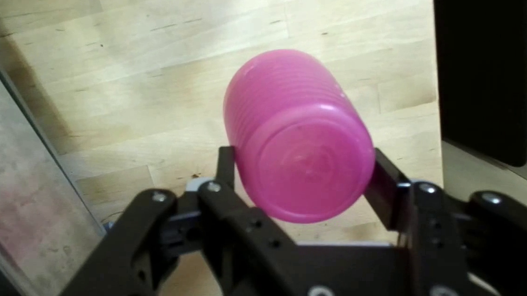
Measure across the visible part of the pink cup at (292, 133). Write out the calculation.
Actual size ≈ 9.1 cm
Edges: (254, 57), (334, 216)
Size in pixels = √((334 − 254)² + (216 − 57)²) = 178 px
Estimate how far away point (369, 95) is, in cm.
25.8
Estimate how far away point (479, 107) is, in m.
0.826
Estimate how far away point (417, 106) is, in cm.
26.1
